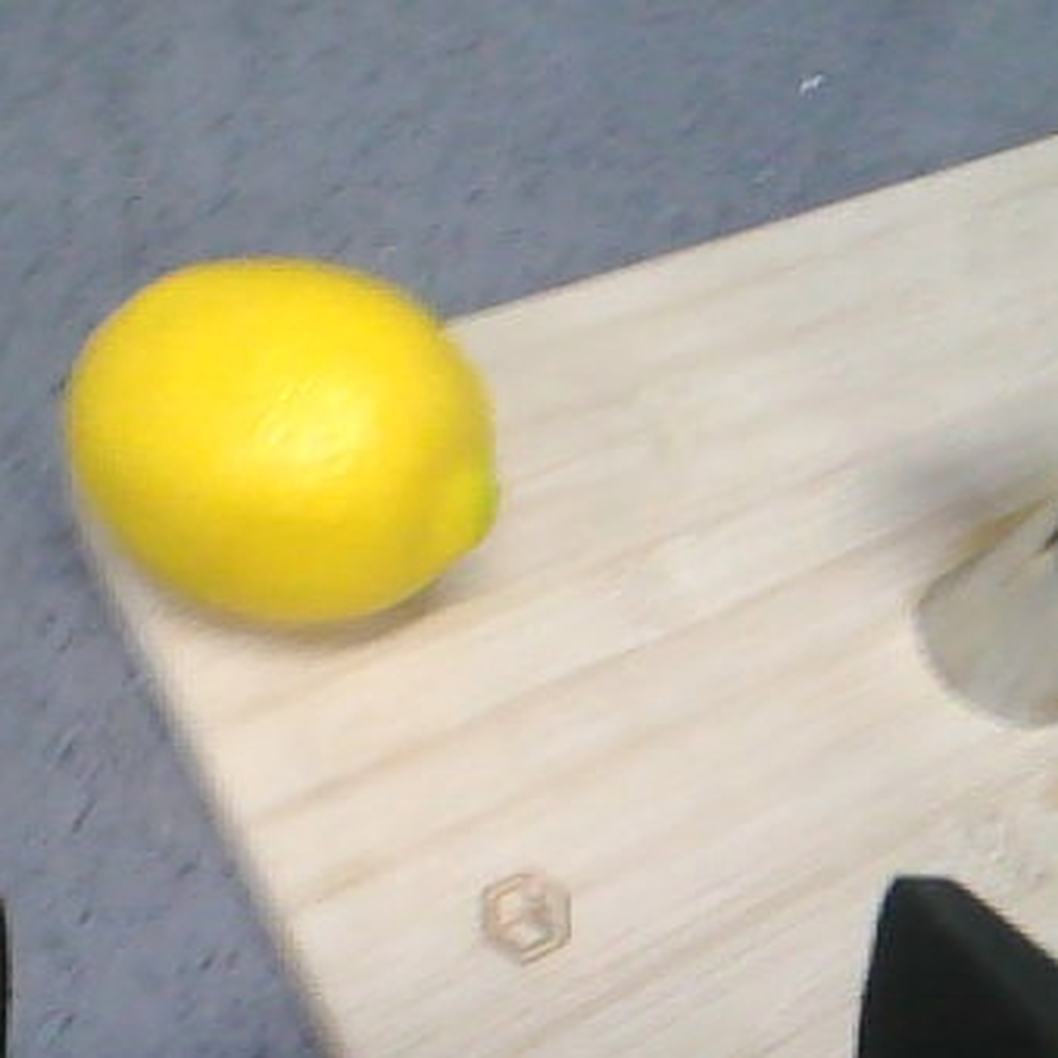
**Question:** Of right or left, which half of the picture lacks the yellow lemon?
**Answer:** Right

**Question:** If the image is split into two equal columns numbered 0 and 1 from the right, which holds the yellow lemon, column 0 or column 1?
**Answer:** Column 1

